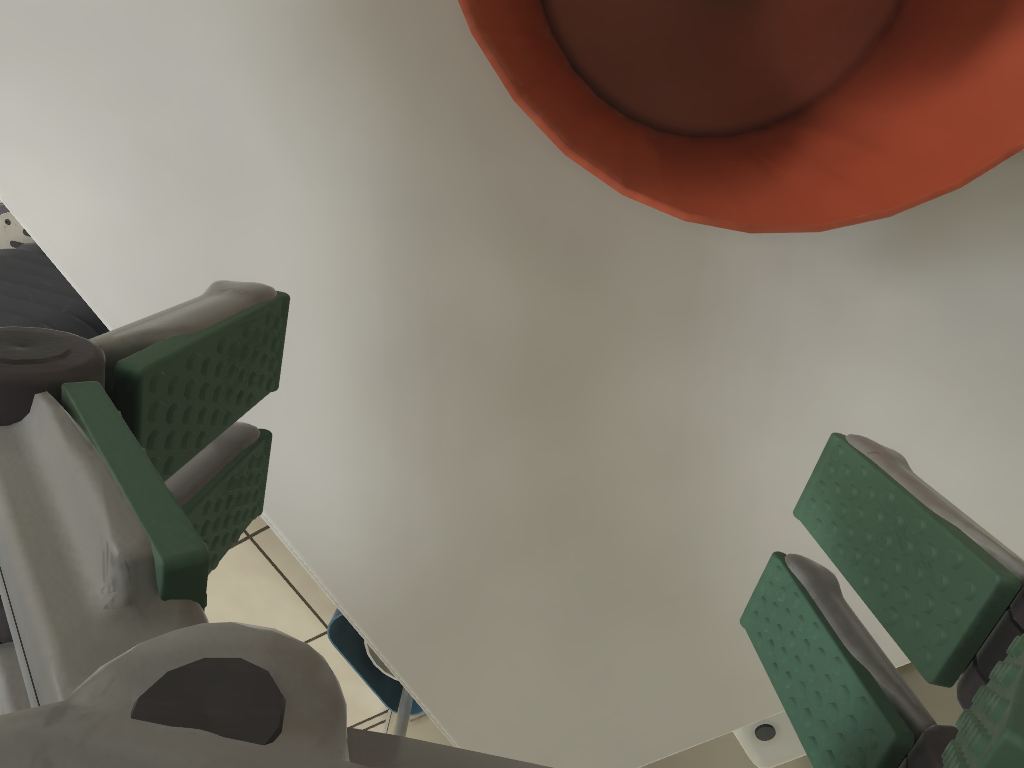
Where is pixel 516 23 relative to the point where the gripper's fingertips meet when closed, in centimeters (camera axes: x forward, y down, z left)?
(9.0, -14.9, 0.4)

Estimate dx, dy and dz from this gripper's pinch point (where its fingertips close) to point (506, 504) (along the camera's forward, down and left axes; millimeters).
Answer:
(224, 51, 8)

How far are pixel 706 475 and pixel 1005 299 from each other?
17.2cm

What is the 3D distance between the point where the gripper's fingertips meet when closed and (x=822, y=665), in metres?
0.063

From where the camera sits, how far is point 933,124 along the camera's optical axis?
21.7 cm

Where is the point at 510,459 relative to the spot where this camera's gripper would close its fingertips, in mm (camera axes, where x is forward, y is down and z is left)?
(213, 24, 6)

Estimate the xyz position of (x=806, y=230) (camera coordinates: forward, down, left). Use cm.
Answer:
(19.8, -5.0, -9.7)

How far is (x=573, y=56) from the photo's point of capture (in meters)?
0.267

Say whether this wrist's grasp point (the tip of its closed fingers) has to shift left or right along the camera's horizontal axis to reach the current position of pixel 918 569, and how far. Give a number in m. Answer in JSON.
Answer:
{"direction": "right", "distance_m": 0.058}

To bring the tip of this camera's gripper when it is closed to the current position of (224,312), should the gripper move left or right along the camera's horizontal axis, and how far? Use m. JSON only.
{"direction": "left", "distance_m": 0.051}

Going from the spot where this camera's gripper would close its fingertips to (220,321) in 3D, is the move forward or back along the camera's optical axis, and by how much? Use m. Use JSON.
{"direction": "back", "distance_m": 0.034}

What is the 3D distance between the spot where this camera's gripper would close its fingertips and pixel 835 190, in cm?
16.5

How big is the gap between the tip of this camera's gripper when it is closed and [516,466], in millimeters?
217

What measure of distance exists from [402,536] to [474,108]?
23.8cm

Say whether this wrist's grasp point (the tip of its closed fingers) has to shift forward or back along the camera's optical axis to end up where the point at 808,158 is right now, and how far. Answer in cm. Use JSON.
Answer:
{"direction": "forward", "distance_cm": 11.2}

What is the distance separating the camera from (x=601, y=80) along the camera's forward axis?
0.886 feet

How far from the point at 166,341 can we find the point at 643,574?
1.096 ft

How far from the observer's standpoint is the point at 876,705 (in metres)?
0.096

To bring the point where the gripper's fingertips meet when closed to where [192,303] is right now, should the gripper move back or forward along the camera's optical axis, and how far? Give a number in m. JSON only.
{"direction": "back", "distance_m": 0.030}

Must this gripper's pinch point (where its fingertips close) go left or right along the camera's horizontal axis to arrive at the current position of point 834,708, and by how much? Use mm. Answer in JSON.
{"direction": "right", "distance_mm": 50}
